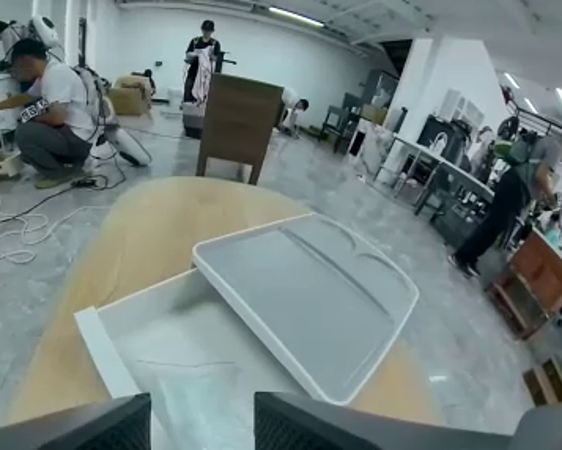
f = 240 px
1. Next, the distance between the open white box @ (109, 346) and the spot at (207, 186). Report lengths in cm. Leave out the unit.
50.8
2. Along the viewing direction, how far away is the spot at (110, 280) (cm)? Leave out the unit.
24.7
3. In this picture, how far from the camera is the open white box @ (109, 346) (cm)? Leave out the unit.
11.9
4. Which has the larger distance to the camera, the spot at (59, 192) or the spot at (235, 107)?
spot at (235, 107)
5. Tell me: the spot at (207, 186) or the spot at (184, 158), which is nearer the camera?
spot at (207, 186)
